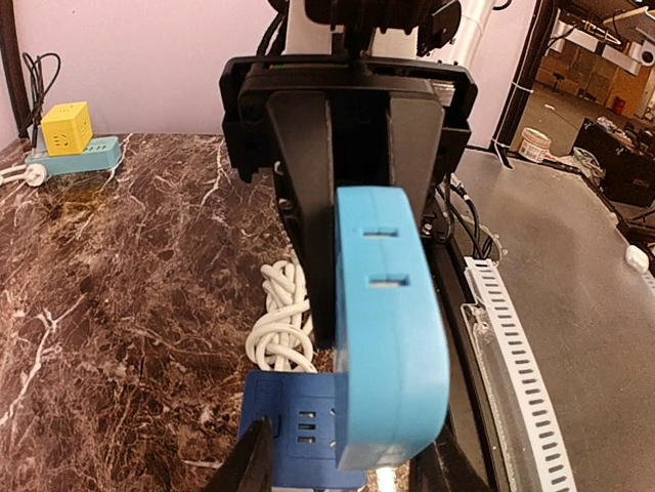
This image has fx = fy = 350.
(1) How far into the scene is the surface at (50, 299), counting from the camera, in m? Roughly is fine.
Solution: 0.27 metres.
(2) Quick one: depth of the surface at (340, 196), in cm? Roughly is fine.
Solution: 8 centimetres.
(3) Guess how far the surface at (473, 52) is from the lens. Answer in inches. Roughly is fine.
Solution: 13 inches.
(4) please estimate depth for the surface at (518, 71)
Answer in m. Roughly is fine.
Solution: 0.53 metres.
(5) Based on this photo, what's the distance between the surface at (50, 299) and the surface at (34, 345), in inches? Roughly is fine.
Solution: 2 inches.
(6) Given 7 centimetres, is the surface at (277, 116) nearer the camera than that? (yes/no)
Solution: No.
